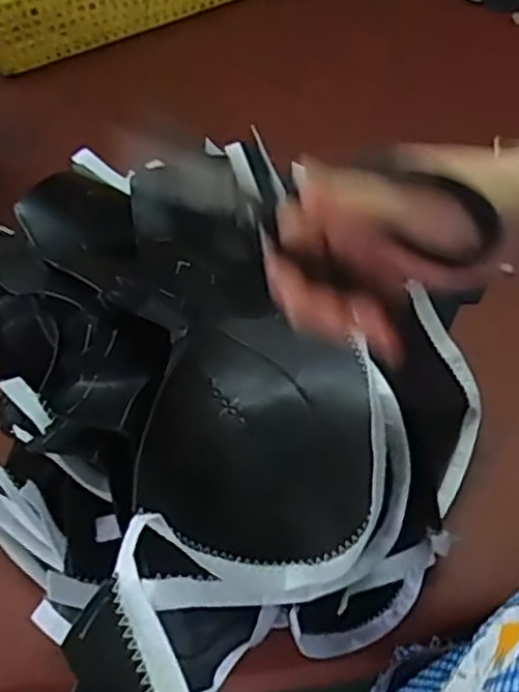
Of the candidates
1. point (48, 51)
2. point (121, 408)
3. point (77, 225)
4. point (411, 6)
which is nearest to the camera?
point (121, 408)

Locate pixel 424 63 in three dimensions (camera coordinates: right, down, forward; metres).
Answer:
(0.258, -0.444, 1.134)

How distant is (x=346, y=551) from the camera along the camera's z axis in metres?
0.433

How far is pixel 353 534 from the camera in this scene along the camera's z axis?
0.434 m

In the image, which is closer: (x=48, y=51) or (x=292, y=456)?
(x=292, y=456)

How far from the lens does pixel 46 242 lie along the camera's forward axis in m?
0.544

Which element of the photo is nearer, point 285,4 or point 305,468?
point 305,468

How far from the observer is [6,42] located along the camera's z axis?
0.944 m

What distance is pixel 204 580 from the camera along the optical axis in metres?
0.449

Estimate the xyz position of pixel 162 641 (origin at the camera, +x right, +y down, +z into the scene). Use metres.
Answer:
(-0.046, 0.140, 0.351)

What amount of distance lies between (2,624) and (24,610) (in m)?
0.020

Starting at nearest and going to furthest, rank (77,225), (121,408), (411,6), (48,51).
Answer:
(121,408), (77,225), (48,51), (411,6)

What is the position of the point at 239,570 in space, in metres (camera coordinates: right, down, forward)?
(-0.012, 0.134, 0.446)

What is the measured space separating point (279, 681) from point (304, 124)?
0.872m

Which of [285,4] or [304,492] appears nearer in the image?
[304,492]

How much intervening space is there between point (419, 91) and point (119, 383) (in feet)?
3.002

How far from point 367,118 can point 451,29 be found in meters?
0.188

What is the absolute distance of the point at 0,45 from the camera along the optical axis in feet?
3.103

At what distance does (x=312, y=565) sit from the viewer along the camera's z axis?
0.440m

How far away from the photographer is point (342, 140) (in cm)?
119.4

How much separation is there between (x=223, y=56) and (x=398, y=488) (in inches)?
35.15

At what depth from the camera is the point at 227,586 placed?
0.446 m

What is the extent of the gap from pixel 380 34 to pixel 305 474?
885mm
